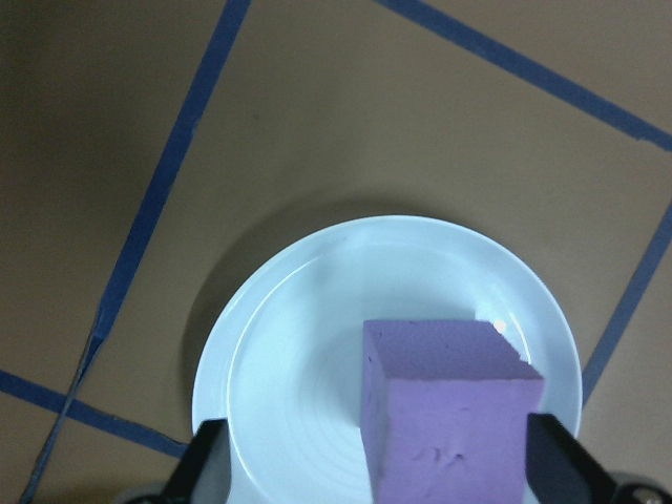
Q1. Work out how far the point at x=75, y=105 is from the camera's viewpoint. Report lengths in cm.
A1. It's about 22.7 centimeters away.

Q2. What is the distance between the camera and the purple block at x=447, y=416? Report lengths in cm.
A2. I'd estimate 18.6 centimeters.

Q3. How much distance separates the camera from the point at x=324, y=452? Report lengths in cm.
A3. Around 25.3 centimeters.

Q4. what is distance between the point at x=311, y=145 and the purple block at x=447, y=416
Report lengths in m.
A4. I'd say 0.137 meters.

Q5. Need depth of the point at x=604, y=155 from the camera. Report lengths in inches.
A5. I'd say 9.7 inches.

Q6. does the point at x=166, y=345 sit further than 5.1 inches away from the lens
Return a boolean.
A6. True

